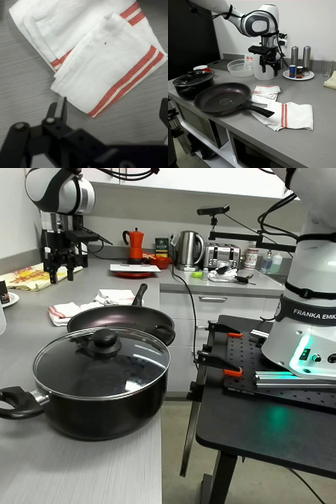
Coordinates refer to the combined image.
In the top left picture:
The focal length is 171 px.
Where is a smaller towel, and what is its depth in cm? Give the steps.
Location: (94, 53)
Endpoints: (47, 64), (140, 10)
Size in pixels = √((140 - 47)² + (64 - 10)²) = 108 px
Real size ≈ 15.1 cm
Distance from the camera = focal length · real size / size in pixels = 171 · 15.1 / 108 = 23.9 cm
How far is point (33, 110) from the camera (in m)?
0.29
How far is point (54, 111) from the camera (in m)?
0.13
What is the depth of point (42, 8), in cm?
22.7
